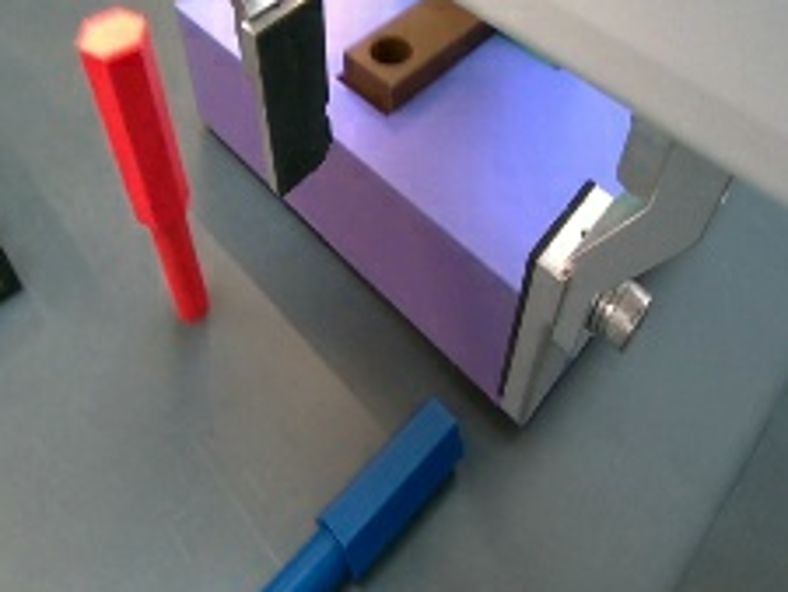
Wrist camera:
the red peg @ x=117, y=50 breadth (cm): 2
the red peg @ x=117, y=50 depth (cm): 17
